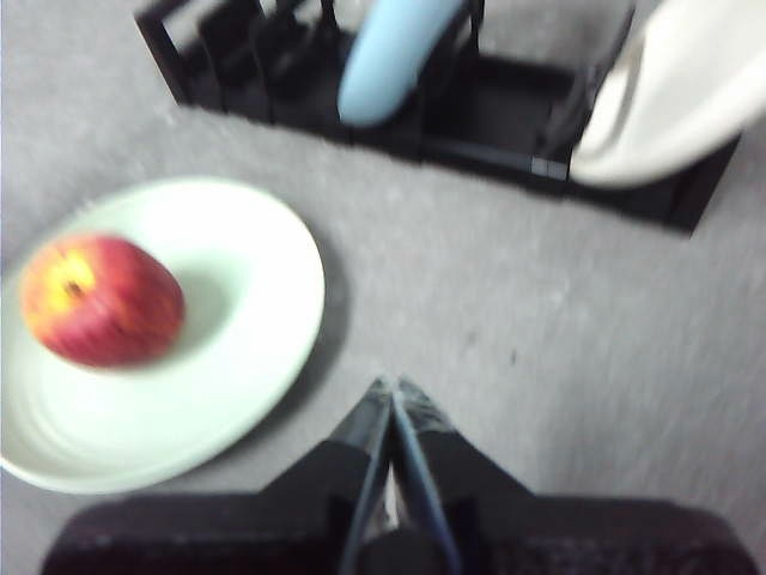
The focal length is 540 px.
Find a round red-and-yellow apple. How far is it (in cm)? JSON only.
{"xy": [102, 304], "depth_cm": 25.2}
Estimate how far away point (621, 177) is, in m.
0.274
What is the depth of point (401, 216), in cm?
35.5
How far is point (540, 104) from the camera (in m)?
0.395
